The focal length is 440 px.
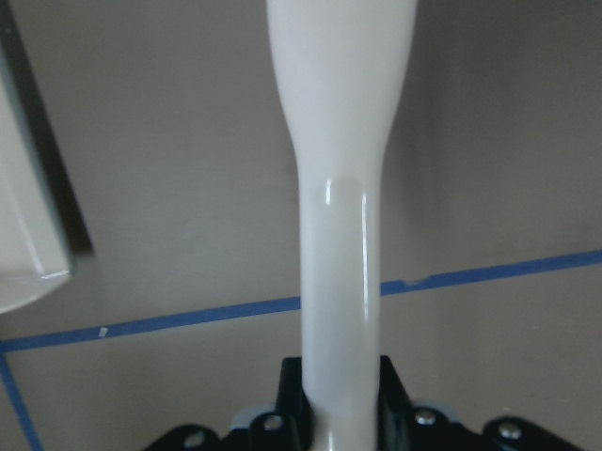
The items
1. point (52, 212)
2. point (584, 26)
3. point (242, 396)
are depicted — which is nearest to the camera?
point (584, 26)

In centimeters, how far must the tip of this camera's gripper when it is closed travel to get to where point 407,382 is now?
17.7

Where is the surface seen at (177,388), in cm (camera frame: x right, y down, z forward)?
(-9.1, 11.9, 32.0)

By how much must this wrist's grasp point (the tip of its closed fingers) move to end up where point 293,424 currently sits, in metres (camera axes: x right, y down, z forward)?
(-0.014, -0.006, -0.046)

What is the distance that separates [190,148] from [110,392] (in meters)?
0.194

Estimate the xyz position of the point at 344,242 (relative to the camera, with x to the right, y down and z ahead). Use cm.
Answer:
(1.1, 0.4, 11.3)

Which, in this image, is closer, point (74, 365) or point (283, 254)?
point (283, 254)

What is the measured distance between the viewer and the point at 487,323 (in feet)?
0.984

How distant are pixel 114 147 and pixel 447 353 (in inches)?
10.24

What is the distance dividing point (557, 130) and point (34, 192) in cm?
32.1

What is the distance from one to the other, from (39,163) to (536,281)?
328 millimetres

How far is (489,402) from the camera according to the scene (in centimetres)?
32.0

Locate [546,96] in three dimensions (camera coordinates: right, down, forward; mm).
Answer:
(142, -76, 253)

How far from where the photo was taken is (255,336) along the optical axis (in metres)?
0.305

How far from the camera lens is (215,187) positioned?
272mm

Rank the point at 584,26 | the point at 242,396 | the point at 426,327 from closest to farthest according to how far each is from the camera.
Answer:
1. the point at 584,26
2. the point at 426,327
3. the point at 242,396

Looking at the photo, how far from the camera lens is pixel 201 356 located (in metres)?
0.311

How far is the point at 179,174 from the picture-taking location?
0.884 ft

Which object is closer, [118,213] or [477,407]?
[118,213]

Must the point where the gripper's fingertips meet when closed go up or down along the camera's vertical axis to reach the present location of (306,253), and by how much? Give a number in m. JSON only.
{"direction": "up", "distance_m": 0.051}

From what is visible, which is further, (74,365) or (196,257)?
(74,365)

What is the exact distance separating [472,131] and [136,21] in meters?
0.203

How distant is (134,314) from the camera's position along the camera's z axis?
301 mm

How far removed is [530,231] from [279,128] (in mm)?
172

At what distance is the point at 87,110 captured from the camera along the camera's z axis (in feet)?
0.849

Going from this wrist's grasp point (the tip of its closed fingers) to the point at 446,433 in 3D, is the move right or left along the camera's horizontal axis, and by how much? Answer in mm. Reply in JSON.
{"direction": "right", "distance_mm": 23}

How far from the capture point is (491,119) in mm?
257
